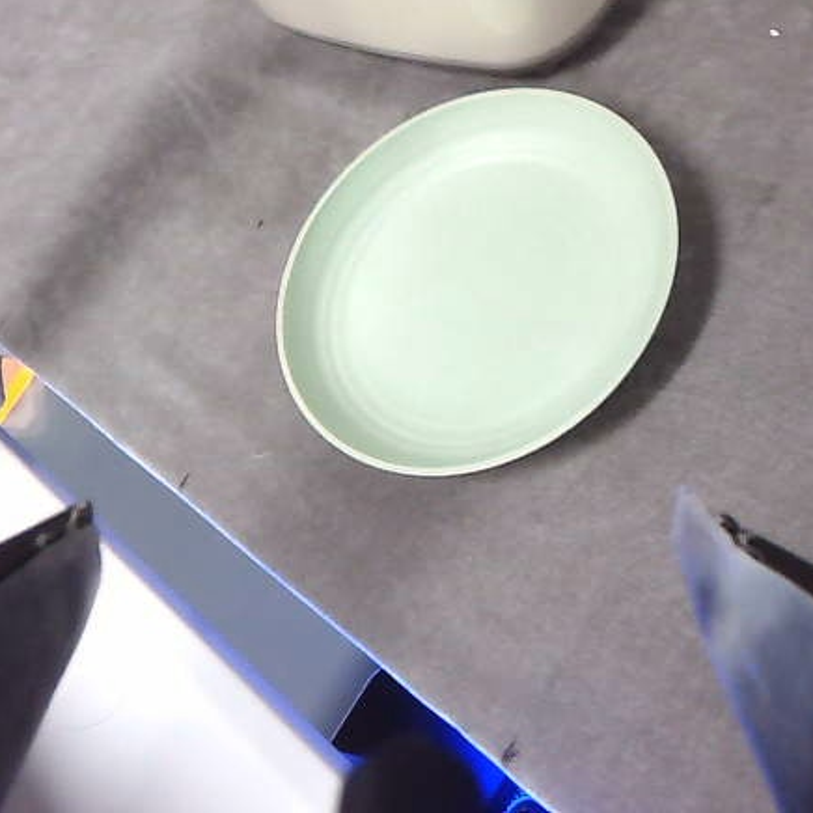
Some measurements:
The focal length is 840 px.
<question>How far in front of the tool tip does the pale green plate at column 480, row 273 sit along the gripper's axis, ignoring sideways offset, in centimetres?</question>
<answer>The pale green plate is 27.2 centimeters ahead.</answer>
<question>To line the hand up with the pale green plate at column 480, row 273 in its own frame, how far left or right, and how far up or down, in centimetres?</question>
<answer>Move 4.0 centimeters right and 3.2 centimeters down.</answer>
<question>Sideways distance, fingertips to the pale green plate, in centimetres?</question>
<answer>Around 4.0 centimeters right.</answer>
